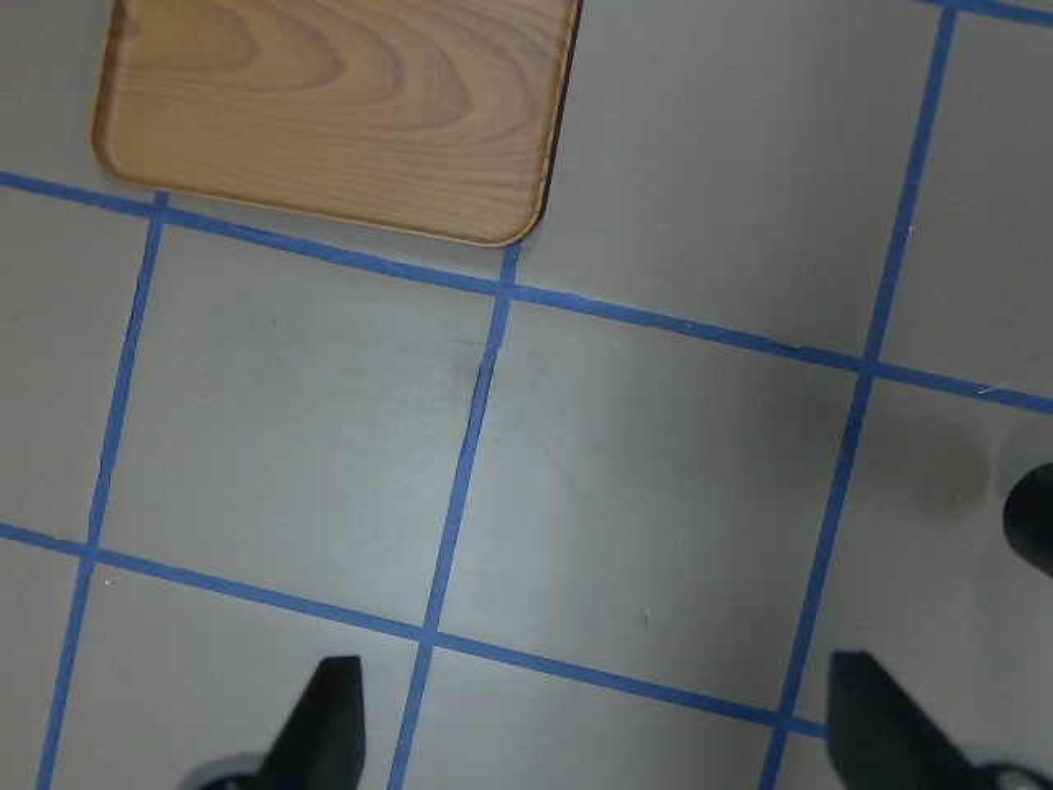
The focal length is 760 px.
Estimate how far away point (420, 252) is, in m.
0.508
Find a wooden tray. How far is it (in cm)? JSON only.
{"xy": [331, 91], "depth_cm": 50.8}
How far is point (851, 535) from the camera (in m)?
0.497
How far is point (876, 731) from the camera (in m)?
0.125
